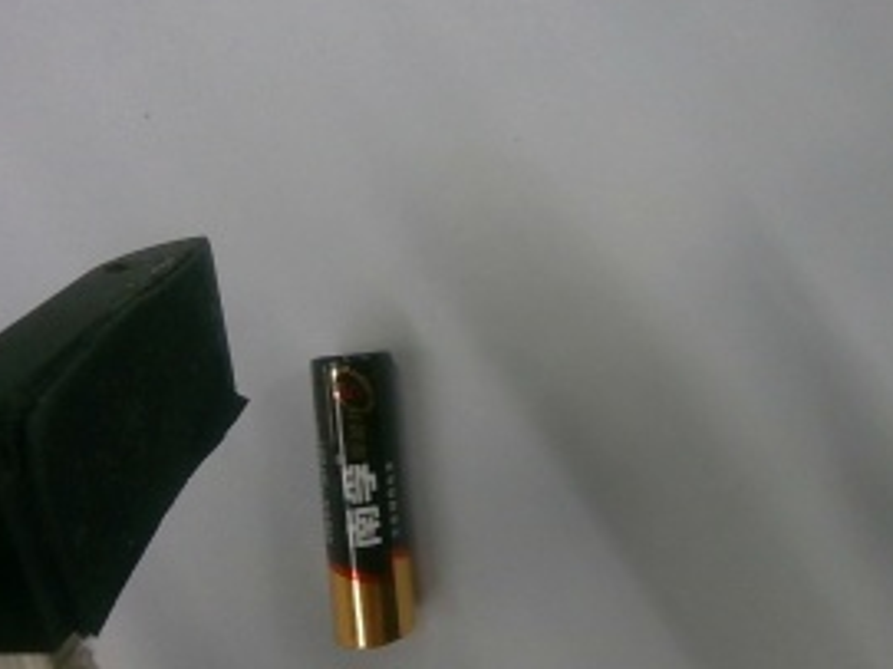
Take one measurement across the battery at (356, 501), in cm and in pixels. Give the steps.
Physical span ~ 1.3 cm
Edge pixels: (325, 504), (401, 497)
Span in pixels = sqrt((401 - 325)**2 + (504 - 497)**2) = 76 px
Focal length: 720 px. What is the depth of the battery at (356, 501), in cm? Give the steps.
Distance = focal length * physical span / span in pixels = 720 * 1.3 / 76 = 12.3 cm
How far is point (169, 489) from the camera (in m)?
0.076
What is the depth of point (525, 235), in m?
0.133
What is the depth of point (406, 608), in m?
0.122
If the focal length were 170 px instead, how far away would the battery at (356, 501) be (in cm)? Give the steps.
Distance = focal length * physical span / span in pixels = 170 * 1.3 / 76 = 2.9 cm
